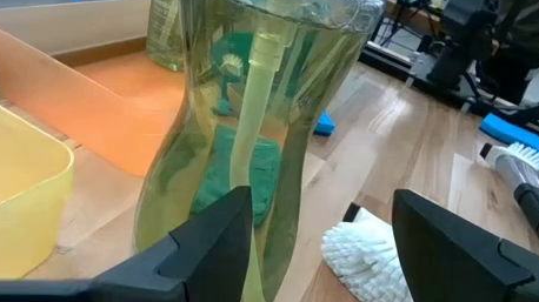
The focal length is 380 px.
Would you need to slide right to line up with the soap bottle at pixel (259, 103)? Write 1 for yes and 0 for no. 0
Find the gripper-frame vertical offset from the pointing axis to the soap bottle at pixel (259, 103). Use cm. up 2.7 cm
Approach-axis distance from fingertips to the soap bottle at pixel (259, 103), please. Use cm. approximately 1.4 cm
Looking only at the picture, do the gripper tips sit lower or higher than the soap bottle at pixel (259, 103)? lower
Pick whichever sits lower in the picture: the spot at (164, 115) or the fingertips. the fingertips
